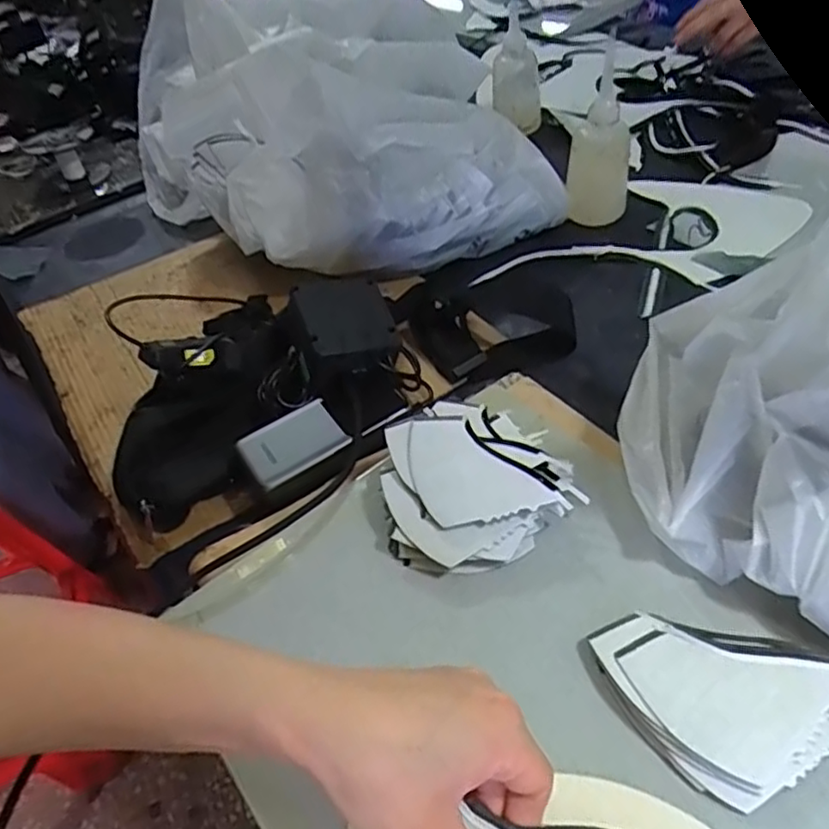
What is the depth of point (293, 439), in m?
0.461
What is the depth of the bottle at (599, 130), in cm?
65.6
